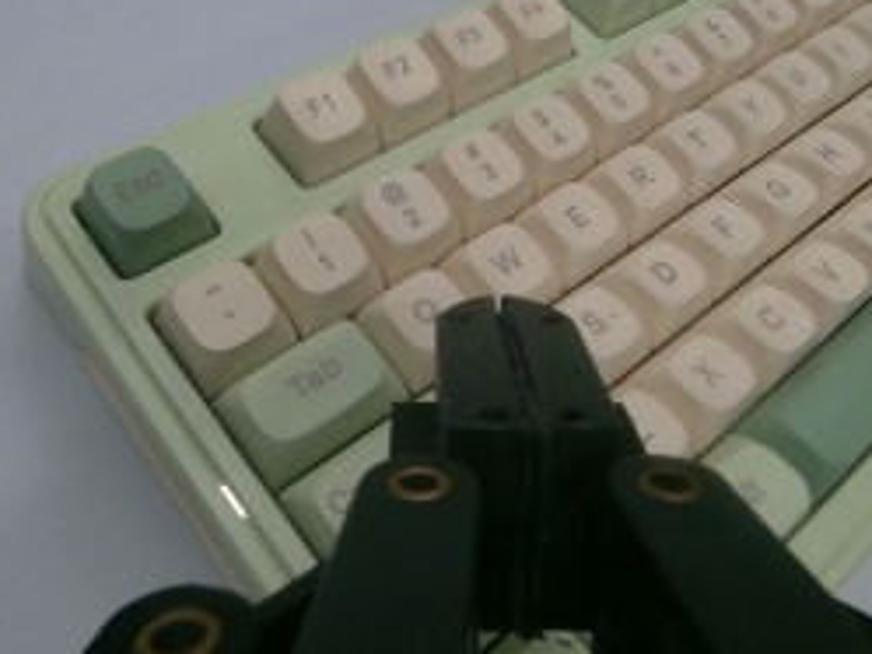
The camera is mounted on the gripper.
Question: After exchanging the two side halves of this picture, would the right half contain the green Esc key at (145, 215)?
[1] yes
[2] no
Answer: [1] yes

Question: If this photo were cut into a left photo and a right photo, which one, right or left, would the keyboard at (768, 134) mostly fit into?
[1] right
[2] left
Answer: [1] right

